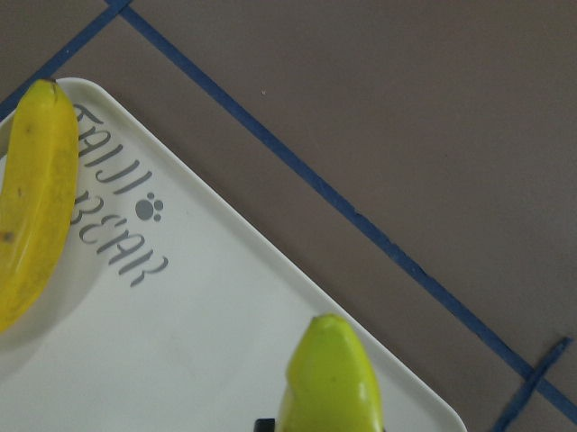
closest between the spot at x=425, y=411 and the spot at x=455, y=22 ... the spot at x=425, y=411
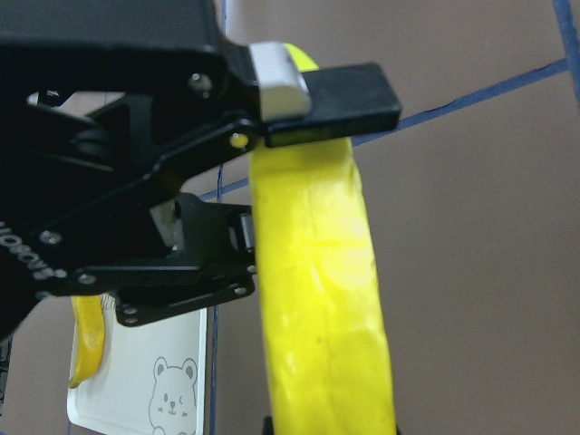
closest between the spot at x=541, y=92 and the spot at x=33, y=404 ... the spot at x=541, y=92
